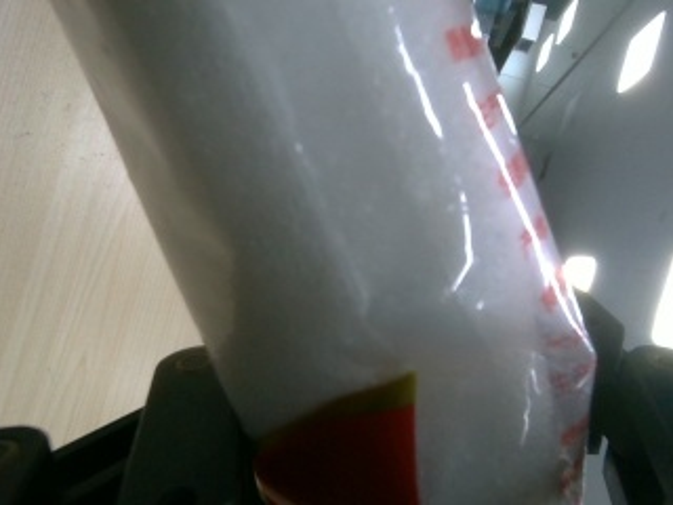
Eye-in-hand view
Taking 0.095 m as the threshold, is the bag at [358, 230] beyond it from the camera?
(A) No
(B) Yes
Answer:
(A) No
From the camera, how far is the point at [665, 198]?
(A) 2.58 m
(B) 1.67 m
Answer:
(A) 2.58 m
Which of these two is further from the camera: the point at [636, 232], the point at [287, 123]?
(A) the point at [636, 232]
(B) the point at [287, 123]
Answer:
(A) the point at [636, 232]
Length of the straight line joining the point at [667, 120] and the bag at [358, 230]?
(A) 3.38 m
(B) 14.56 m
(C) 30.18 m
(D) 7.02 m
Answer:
(A) 3.38 m
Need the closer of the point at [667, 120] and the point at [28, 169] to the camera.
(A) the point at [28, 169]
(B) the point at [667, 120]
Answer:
(A) the point at [28, 169]
